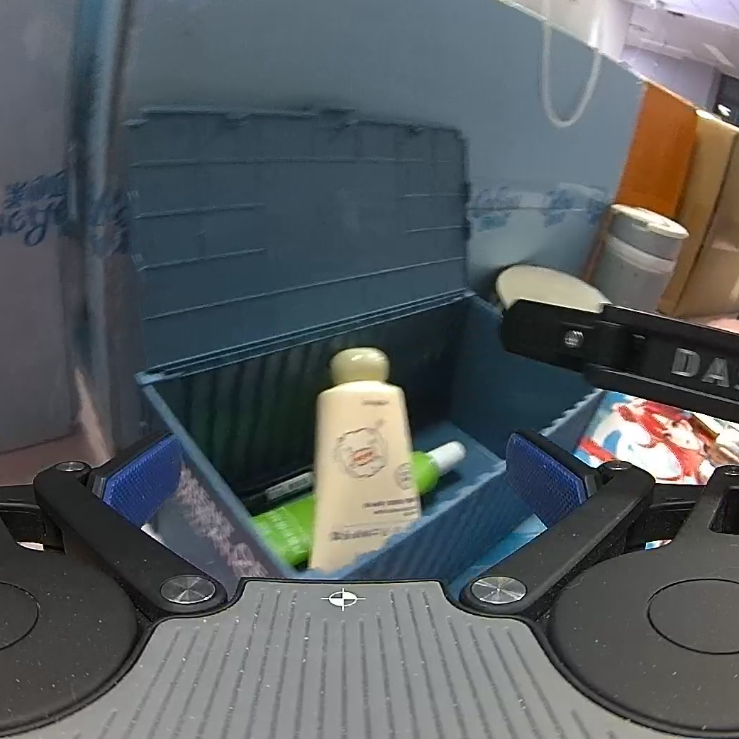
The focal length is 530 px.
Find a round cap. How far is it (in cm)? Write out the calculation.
Position in the image: (361, 364)
Edges: (330, 367), (388, 363)
Size in the image = sqrt((388 - 330)**2 + (367 - 363)**2) = 58 px
Actual size ~ 2.8 cm
Depth = focal length * actual size / size in the image = 530 * 2.8 / 58 = 25.6 cm
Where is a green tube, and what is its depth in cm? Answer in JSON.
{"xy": [289, 530], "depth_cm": 23.4}
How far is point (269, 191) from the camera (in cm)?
21.8
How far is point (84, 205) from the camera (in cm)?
21.0
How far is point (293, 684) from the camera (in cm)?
4.5
